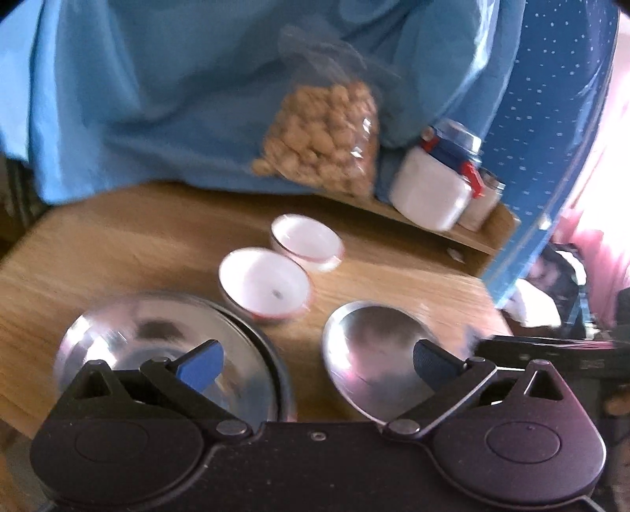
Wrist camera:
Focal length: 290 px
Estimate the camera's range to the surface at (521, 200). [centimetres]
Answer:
49.6
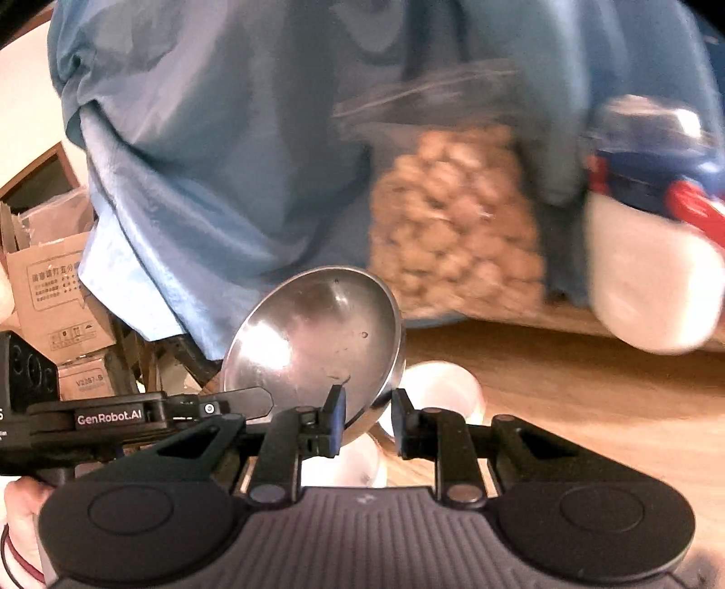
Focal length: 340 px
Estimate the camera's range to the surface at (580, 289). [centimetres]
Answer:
23.3
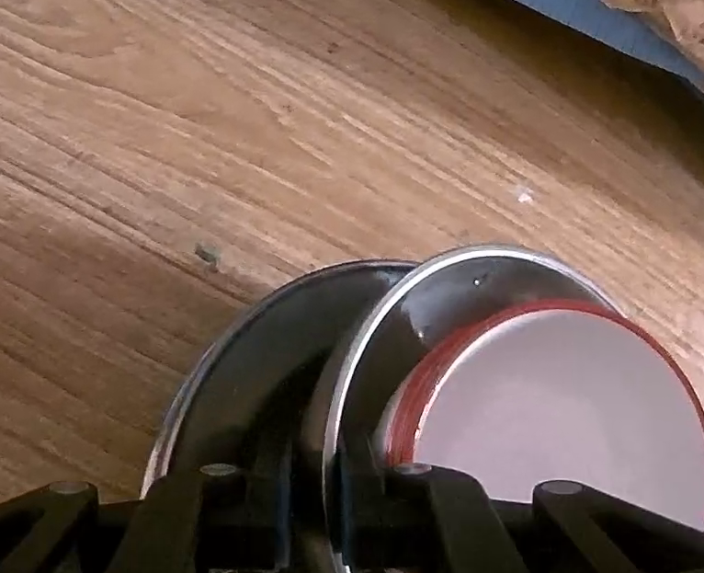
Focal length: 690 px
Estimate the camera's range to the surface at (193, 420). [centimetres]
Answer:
14.8
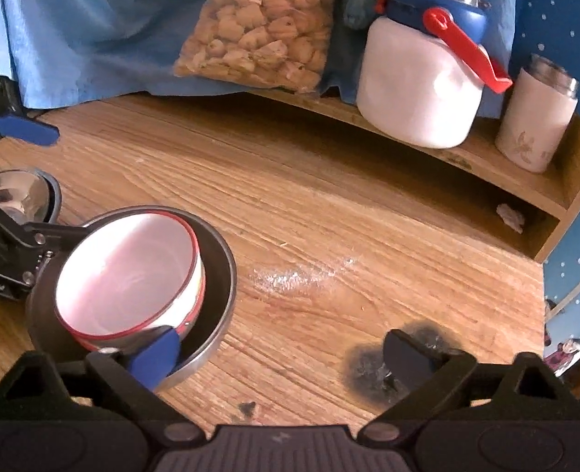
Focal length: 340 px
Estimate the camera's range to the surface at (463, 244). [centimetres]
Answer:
29.2
